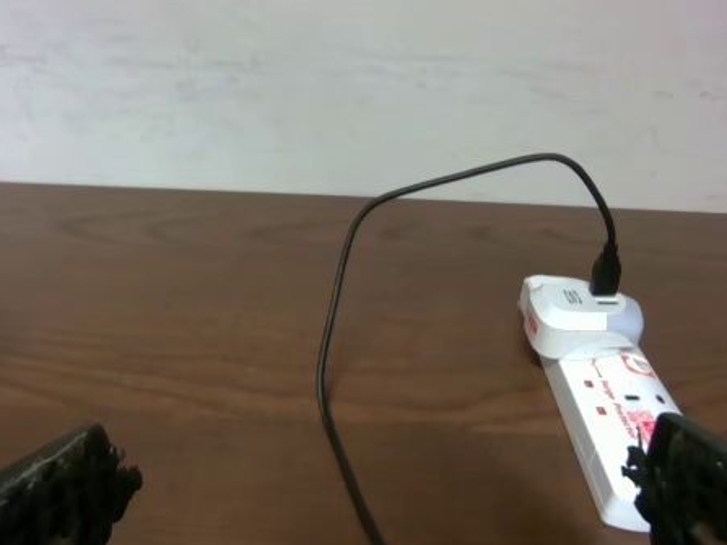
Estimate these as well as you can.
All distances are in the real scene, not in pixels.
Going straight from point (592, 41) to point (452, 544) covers 50 centimetres.
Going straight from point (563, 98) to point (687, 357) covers 31 centimetres.
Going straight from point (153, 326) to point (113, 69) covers 32 centimetres.
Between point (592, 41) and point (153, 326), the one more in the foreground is point (153, 326).
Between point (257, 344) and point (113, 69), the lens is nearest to point (257, 344).
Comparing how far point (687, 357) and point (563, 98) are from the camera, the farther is point (563, 98).
